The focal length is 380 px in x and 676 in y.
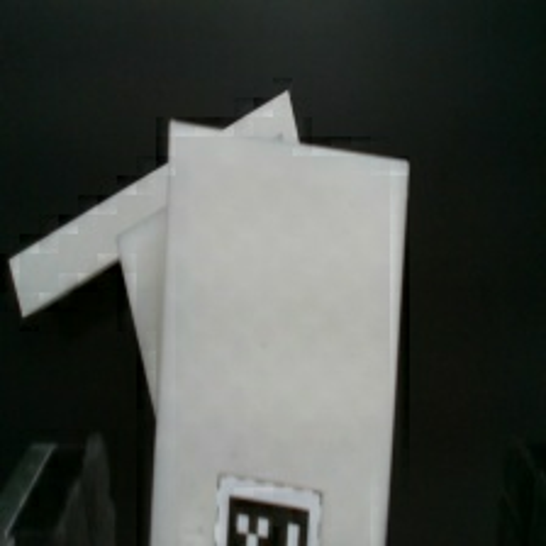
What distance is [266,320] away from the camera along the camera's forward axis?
0.307 feet

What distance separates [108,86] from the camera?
24.9 centimetres

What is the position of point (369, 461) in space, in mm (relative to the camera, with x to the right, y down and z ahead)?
(23, 27, 97)

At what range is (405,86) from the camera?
269 millimetres

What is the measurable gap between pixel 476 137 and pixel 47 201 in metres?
0.29

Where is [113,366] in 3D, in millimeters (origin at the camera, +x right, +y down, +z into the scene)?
(-108, 37, 255)

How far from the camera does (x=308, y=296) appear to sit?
94 mm

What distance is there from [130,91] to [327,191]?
19.9 cm

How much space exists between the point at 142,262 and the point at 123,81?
0.15 metres

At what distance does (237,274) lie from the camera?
0.304 ft

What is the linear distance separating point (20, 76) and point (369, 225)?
0.25 meters

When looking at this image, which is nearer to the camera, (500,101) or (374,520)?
(374,520)

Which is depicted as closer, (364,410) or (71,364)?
(364,410)

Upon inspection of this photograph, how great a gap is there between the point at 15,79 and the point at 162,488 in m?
0.23

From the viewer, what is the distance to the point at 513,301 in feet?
0.93

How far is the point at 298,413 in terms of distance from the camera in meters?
0.10

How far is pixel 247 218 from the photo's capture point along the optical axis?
9.2 centimetres

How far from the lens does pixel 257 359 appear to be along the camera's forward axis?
94mm

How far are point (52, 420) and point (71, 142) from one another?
0.10 meters

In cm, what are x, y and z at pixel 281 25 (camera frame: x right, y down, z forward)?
(0.3, -9.2, 25.9)

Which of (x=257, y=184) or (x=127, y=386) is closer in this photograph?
(x=257, y=184)
